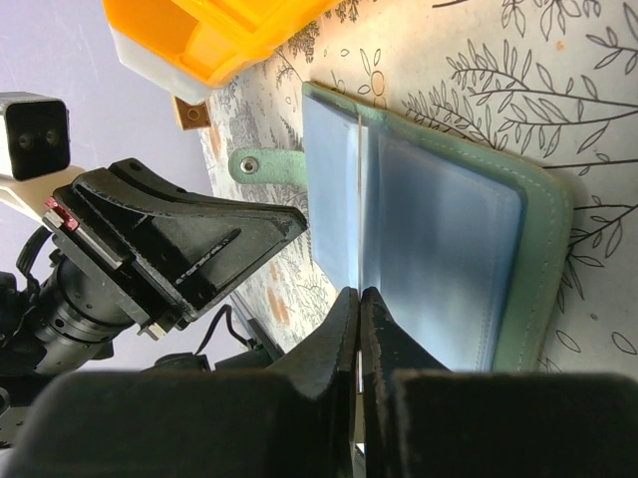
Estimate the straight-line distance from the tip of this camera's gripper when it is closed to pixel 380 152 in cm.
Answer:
5.4

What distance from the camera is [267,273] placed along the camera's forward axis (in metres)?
0.437

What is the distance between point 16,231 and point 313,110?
65.7 centimetres

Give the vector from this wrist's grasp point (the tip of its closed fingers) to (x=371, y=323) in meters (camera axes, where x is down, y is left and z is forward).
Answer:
(0.001, 0.002, -0.043)

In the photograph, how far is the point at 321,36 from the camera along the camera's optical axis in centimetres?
19.3

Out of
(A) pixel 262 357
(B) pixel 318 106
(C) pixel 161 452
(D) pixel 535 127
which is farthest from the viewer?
(A) pixel 262 357

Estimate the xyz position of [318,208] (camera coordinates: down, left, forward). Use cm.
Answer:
(-1.5, 0.0, 21.9)

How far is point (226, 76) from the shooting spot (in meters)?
0.246

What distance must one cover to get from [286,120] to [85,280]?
0.151m

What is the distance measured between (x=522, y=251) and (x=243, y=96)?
0.287 m

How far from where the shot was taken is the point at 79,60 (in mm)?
671

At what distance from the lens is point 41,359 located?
0.293m

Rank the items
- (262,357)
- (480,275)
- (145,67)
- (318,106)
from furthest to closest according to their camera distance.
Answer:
(262,357) → (145,67) → (318,106) → (480,275)

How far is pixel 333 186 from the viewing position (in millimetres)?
198

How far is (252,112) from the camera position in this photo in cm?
33.3

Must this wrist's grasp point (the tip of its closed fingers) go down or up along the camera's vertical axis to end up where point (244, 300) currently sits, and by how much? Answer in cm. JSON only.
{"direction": "down", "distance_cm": 7.0}

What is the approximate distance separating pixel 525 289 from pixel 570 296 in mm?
12

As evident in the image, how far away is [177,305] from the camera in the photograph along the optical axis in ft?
0.841

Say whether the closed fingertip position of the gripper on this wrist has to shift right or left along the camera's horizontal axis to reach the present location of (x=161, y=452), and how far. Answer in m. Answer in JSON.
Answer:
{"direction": "left", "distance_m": 0.026}

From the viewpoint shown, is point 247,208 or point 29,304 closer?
point 247,208

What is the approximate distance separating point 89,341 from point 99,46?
1.817 feet

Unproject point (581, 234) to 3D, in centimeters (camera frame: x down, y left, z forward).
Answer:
(-0.1, -6.0, 9.3)

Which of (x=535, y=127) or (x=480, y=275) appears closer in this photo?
(x=535, y=127)

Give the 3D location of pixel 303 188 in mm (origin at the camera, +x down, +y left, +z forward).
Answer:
(-31, 9, 267)

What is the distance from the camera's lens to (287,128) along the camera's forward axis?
0.883 feet

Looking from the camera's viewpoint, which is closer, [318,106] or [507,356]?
[507,356]

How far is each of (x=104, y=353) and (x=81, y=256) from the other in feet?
0.389
